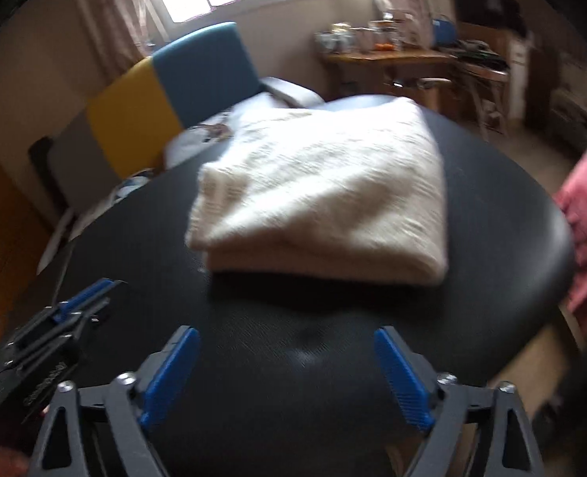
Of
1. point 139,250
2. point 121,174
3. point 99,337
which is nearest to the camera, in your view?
point 99,337

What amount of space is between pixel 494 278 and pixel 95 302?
12.40 inches

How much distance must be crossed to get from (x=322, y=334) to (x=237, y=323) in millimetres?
77

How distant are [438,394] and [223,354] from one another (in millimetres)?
175

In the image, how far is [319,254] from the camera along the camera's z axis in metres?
0.191

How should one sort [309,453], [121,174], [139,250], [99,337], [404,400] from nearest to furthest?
[404,400], [309,453], [99,337], [139,250], [121,174]

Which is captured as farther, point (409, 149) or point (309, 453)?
point (409, 149)

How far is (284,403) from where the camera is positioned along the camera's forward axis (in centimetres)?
14.9

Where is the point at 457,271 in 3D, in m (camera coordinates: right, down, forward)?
(0.144, 0.026, 0.178)

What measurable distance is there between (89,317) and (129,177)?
98.2cm

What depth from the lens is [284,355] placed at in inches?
6.87

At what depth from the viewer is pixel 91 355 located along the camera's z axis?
218 mm

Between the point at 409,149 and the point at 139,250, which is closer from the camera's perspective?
the point at 409,149

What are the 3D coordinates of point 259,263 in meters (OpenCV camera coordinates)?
(-0.030, 0.022, 0.218)

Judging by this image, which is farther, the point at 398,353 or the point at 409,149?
the point at 409,149

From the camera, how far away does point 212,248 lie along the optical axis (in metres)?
0.223

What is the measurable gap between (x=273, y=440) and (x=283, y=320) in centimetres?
10.0

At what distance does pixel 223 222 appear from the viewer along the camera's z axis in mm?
220

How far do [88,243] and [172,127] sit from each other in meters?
0.640

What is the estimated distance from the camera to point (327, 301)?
0.196 m

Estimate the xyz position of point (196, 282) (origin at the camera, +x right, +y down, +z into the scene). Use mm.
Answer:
(-106, 46, 250)

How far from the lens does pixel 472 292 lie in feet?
0.531

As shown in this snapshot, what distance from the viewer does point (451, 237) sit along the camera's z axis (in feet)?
0.661
